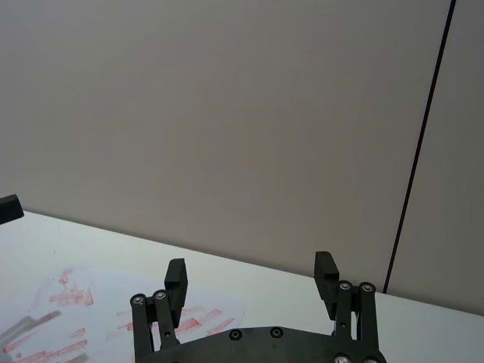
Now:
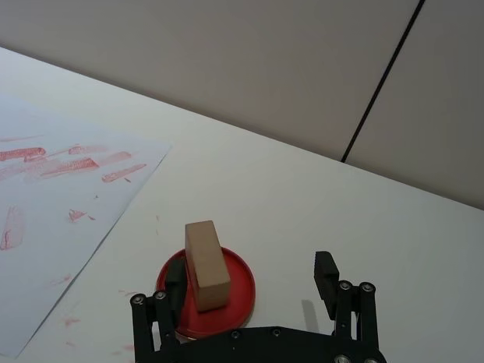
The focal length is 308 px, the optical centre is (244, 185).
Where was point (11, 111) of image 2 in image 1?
[133, 286]
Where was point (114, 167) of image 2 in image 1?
[211, 323]
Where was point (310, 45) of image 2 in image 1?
[339, 210]
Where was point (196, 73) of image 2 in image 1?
[256, 236]
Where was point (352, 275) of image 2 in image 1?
out of view
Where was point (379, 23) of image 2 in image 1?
[386, 192]
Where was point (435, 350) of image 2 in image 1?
out of view
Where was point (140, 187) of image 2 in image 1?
hidden
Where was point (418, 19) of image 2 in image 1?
[413, 187]
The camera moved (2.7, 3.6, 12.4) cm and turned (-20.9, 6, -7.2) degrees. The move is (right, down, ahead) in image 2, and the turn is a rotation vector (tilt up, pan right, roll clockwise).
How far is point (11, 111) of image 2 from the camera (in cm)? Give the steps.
In image 1: (133, 286)
Lens distortion: small
Corrected for the turn = (133, 286) rotated by (20.9, -6, 7.2) degrees = (96, 156)
Parallax in x = 96 - 11 = 85 px
Pixels from centre = 96 - 244 = -148 px
Depth = (focal length · move right - pixels from centre · move ahead) / parallax = (308 · 2.7 - (-148) · 12.4) / 85 = (831.6 - (-1835.2)) / 85 = 2666.8 / 85 = 31.4 cm
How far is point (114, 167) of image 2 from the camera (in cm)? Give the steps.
In image 1: (211, 323)
Lens distortion: small
Corrected for the turn = (211, 323) rotated by (20.9, -6, 7.2) degrees = (173, 197)
Parallax in x = 173 - 114 = 59 px
Pixels from centre = 173 - 244 = -71 px
Depth = (focal length · move right - pixels from centre · move ahead) / parallax = (308 · 2.7 - (-71) · 12.4) / 59 = (831.6 - (-880.4)) / 59 = 1712 / 59 = 29.0 cm
